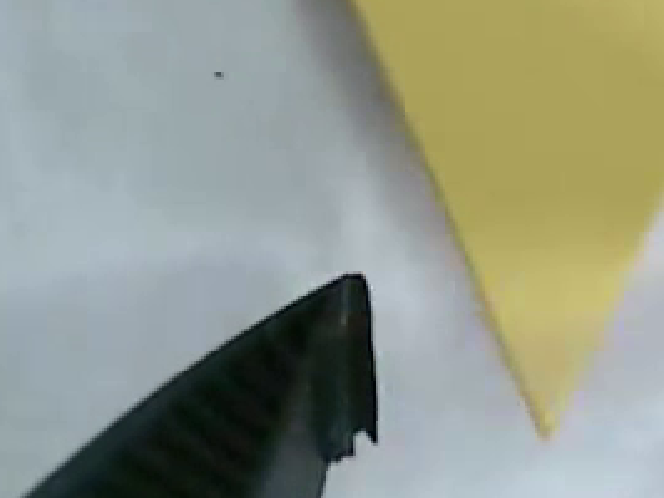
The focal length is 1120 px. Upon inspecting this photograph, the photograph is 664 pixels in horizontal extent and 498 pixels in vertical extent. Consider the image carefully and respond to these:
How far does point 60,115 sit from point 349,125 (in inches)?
1.37

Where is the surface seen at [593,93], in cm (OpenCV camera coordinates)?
(3.0, -1.8, 12.6)

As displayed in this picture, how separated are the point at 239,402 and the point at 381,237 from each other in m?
0.038

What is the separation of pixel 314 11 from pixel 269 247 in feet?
0.099

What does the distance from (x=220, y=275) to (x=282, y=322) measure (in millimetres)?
27

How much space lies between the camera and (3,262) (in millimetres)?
145

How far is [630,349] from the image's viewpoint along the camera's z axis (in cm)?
14.2

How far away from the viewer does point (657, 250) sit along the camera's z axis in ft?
0.451

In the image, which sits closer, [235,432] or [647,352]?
[235,432]

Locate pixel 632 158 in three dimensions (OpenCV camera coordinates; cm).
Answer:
(3.5, -1.0, 12.8)

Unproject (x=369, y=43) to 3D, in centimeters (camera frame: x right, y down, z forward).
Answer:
(0.4, -2.4, 13.2)

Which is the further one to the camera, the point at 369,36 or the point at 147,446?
the point at 369,36

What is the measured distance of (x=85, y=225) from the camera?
142 millimetres

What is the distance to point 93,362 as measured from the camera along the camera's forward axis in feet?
0.486

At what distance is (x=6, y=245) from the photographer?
0.472ft

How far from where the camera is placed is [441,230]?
0.456 ft

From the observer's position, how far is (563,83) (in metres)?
0.126

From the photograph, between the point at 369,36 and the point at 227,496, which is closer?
the point at 227,496

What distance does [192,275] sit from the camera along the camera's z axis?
0.143m
